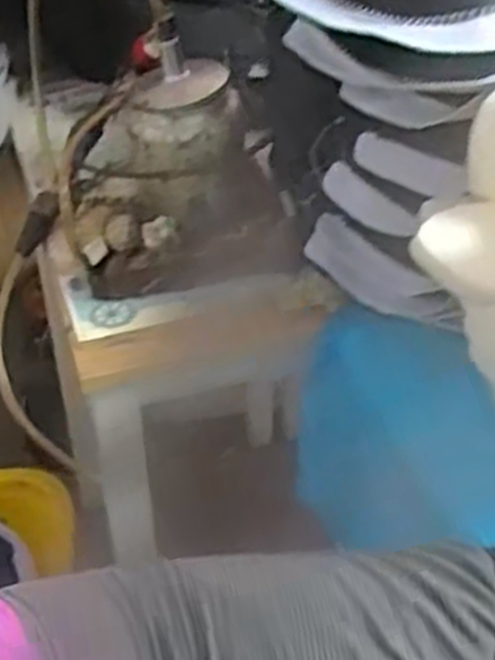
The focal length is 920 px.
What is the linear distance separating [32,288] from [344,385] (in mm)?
1383

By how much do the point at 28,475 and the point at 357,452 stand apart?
0.53 m

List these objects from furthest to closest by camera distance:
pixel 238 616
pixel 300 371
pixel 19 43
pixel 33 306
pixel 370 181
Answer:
1. pixel 33 306
2. pixel 19 43
3. pixel 300 371
4. pixel 370 181
5. pixel 238 616

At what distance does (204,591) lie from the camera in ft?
1.32

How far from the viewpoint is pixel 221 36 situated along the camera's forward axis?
1087mm

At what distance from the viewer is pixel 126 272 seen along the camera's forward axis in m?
0.82

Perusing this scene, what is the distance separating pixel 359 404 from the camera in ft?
2.72

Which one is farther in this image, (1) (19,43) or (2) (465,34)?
(1) (19,43)

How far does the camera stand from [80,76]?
121.5 centimetres

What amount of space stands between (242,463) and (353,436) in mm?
105

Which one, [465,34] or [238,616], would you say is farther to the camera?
[465,34]

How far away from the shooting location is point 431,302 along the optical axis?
0.78m

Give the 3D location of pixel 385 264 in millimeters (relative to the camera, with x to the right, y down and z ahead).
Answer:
(112, -54, 783)

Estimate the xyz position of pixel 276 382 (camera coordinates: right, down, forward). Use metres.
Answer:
(0.024, 0.047, 0.819)

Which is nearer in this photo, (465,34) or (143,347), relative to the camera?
(465,34)

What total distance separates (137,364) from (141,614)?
0.42 m

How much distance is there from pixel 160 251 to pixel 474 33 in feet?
1.07

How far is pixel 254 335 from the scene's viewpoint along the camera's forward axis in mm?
810

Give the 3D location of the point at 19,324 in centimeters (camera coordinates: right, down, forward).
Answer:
(-52.4, -1.2, 207.2)

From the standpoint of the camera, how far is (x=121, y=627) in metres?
0.38

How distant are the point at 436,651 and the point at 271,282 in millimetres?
488

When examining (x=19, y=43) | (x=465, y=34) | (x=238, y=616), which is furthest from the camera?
(x=19, y=43)

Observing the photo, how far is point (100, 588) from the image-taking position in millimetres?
392
